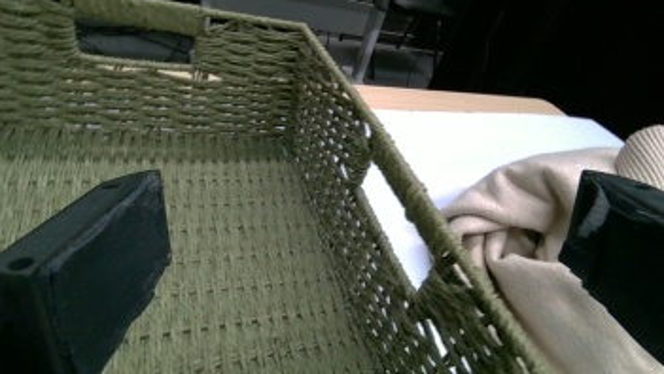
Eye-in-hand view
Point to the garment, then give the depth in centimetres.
(524, 225), 31.4 cm
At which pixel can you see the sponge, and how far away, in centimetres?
I can't answer that: there isn't a sponge in the photo.
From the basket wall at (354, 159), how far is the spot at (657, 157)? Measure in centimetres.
They're about 21.9 cm apart.
